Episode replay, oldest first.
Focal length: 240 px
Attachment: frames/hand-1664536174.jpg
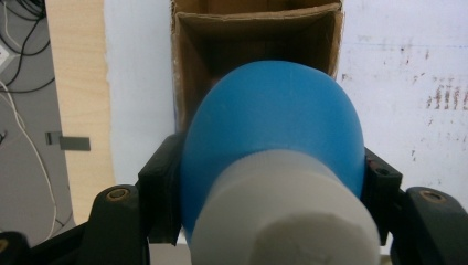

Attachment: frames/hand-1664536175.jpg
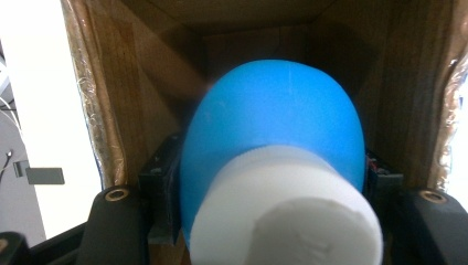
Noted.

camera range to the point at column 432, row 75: 7.0 centimeters.
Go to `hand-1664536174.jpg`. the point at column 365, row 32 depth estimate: 28.8 centimeters.
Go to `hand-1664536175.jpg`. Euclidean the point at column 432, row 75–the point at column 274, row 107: 4.7 centimeters.
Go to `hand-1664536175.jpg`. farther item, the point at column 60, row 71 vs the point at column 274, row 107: The point at column 60, row 71.
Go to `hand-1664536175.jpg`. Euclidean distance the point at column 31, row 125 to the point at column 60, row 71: 7.9 centimeters.
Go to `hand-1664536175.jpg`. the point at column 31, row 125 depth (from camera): 27.7 centimeters.
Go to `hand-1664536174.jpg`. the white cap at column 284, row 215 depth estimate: 4.7 centimeters.
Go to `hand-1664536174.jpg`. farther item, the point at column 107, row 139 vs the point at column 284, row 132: The point at column 107, row 139.
